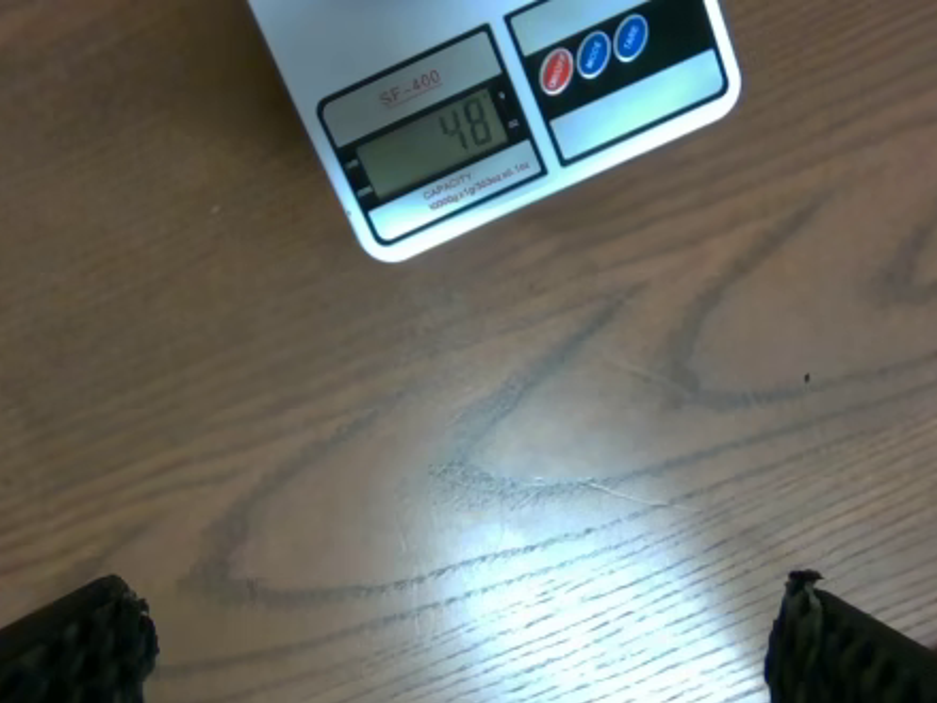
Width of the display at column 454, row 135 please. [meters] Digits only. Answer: 0.021
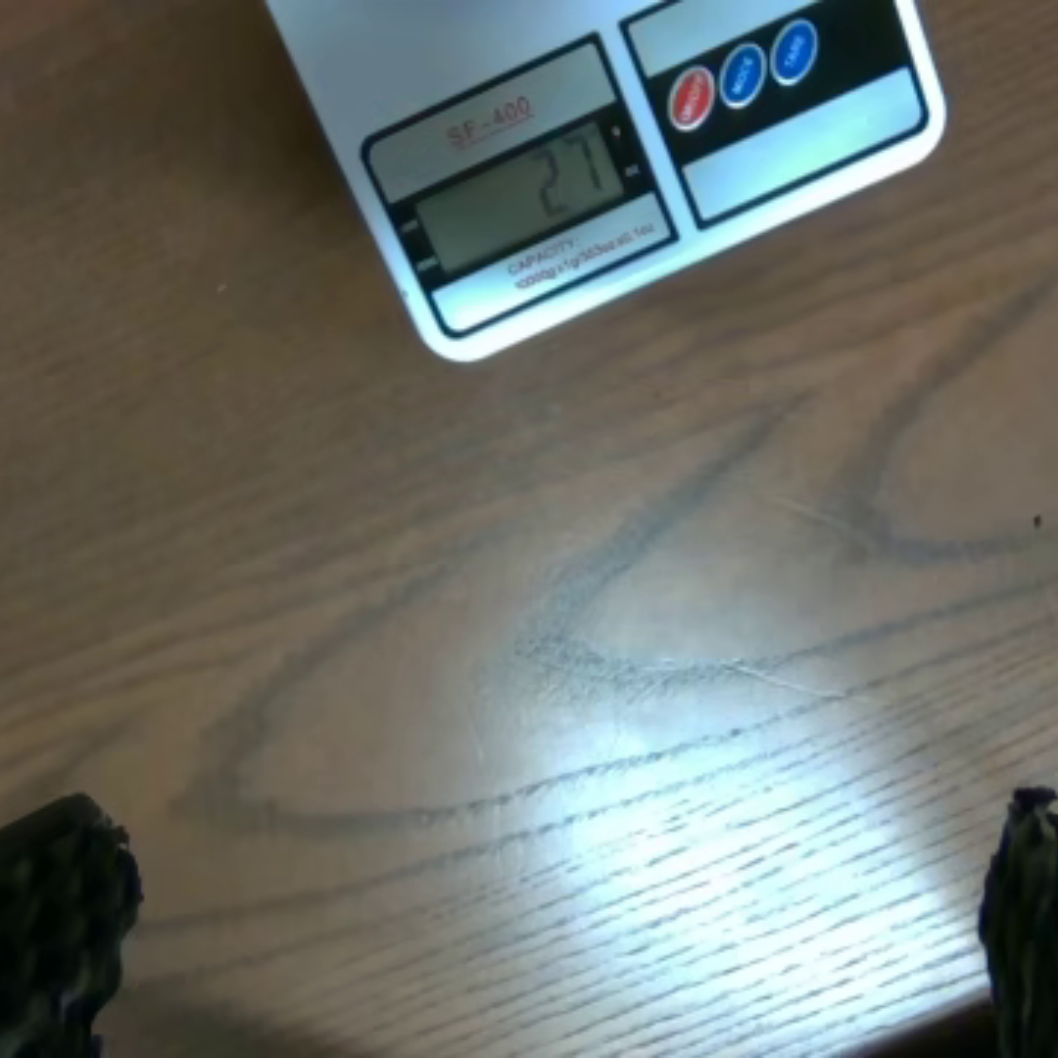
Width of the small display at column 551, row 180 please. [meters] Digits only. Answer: 0.021
